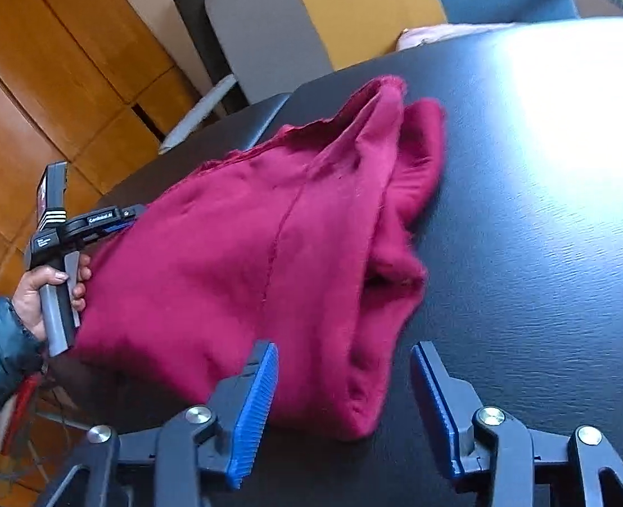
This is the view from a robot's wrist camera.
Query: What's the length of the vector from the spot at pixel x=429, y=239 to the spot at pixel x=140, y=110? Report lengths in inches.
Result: 60.6 in
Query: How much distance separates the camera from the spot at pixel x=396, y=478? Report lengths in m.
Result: 0.129 m
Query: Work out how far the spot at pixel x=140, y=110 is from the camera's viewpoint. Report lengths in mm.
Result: 1324 mm
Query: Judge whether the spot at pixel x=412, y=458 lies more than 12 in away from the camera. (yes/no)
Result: no
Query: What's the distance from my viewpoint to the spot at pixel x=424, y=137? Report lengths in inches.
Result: 8.7 in
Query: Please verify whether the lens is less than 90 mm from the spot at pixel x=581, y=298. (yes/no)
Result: no
